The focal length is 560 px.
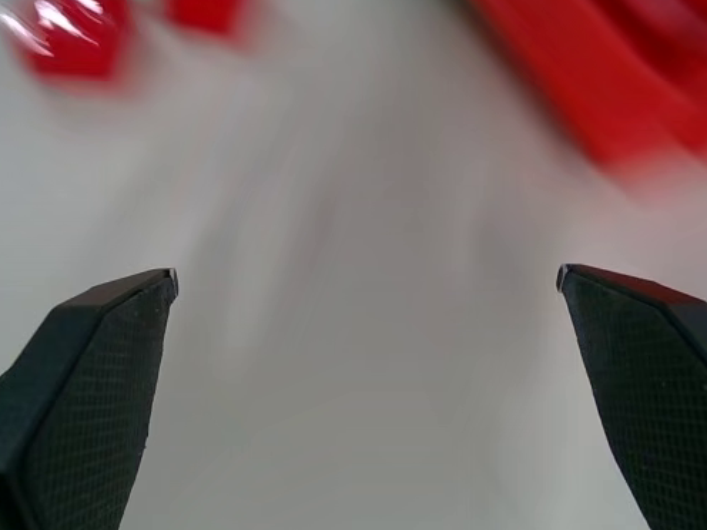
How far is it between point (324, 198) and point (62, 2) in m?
0.112

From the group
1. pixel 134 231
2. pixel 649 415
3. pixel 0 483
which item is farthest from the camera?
pixel 134 231

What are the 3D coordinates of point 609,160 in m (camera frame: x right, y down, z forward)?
(0.081, -0.033, 0.178)

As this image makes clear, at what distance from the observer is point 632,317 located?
0.082 m

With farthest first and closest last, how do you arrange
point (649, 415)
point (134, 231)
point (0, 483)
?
point (134, 231), point (649, 415), point (0, 483)

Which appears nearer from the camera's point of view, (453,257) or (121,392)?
(121,392)

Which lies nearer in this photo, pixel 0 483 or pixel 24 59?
pixel 0 483

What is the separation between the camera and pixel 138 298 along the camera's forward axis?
0.085m

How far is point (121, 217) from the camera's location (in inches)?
6.74

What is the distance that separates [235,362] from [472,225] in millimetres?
86

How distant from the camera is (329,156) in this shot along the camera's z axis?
19.2 centimetres

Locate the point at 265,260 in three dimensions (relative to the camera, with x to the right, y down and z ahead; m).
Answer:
(-0.026, -0.002, 0.170)

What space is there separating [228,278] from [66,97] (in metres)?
0.090

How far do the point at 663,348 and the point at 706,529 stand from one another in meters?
0.021

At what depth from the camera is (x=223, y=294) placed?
0.163 m

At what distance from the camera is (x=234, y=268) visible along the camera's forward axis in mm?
168

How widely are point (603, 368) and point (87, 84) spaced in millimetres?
184

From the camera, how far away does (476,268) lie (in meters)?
0.173

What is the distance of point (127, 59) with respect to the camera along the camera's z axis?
0.644ft

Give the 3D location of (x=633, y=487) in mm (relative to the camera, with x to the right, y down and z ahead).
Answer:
(40, 32, 81)

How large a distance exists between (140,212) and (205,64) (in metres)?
0.066

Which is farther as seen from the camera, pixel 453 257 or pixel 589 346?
pixel 453 257

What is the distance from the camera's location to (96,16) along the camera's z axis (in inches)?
7.27
